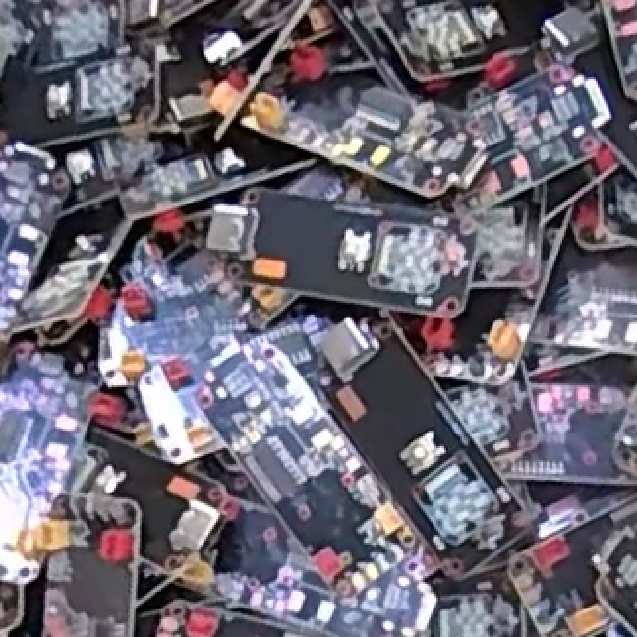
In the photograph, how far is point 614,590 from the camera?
20.2 cm

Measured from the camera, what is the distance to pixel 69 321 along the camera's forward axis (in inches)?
9.68

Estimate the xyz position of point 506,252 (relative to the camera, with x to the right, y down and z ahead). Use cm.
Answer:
(3.5, -1.2, 22.2)

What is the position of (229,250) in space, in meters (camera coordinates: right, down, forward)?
(-0.017, -0.013, 0.230)

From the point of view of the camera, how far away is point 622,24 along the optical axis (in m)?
0.23

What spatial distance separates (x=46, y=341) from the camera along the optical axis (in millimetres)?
246

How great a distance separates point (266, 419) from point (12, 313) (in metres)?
0.06

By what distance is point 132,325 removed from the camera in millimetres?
240

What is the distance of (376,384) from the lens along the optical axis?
0.23 m

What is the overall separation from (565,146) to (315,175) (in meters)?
0.05

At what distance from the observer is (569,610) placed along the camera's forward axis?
0.673ft

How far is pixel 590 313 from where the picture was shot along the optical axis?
22.2 cm

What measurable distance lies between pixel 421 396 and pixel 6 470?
0.08m

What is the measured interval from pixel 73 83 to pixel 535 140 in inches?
3.94

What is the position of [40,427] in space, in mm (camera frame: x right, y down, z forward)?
(-55, 22, 239)

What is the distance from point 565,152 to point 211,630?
0.362 ft

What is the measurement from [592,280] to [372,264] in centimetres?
4.2

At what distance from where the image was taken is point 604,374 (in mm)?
226

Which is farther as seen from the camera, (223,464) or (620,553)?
(223,464)

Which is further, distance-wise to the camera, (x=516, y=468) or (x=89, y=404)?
(x=89, y=404)
